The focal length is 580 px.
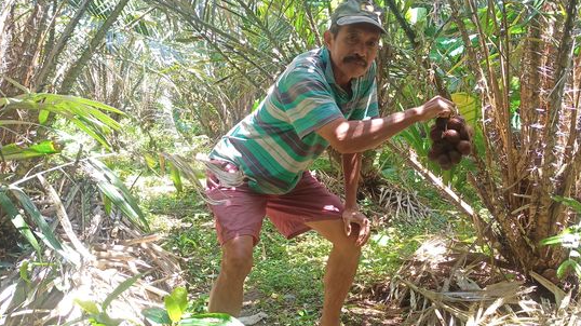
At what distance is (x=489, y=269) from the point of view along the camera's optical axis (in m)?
2.48

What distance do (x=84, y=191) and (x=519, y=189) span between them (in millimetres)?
2108

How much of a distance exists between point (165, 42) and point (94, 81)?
3.21m

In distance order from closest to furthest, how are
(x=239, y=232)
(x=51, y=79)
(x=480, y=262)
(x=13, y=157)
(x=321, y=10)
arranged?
(x=13, y=157) < (x=239, y=232) < (x=480, y=262) < (x=51, y=79) < (x=321, y=10)

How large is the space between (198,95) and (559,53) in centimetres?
503

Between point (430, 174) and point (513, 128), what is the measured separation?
400mm

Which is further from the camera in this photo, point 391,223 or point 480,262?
point 391,223

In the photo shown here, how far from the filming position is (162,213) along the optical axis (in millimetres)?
4311

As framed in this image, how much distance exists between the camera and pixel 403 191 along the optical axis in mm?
4009

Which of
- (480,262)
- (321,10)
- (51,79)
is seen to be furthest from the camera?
(321,10)

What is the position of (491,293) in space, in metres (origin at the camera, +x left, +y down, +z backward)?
(-0.79, 0.51, -2.23)

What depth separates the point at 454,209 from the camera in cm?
364

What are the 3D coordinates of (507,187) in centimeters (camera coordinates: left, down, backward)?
(-86, 10, -226)

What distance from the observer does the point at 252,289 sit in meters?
2.92

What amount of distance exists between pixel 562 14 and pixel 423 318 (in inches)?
49.4

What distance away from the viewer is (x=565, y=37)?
6.02 ft

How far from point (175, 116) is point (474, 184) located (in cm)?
756

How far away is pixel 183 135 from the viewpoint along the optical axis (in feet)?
24.3

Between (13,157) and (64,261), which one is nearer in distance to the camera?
(13,157)

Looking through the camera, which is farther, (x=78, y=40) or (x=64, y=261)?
(x=78, y=40)

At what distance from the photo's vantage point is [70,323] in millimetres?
1666

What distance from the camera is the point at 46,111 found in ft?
5.22

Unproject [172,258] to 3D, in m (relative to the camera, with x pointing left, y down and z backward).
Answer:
(0.61, 0.49, -3.07)
